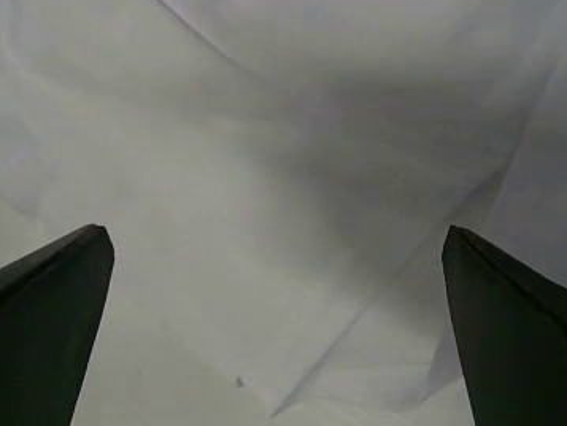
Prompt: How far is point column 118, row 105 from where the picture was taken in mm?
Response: 253 millimeters

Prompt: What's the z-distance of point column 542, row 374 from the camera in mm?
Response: 91 millimeters

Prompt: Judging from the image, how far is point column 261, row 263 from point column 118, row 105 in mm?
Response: 86 millimeters

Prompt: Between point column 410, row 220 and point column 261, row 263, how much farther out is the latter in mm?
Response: 50 millimeters

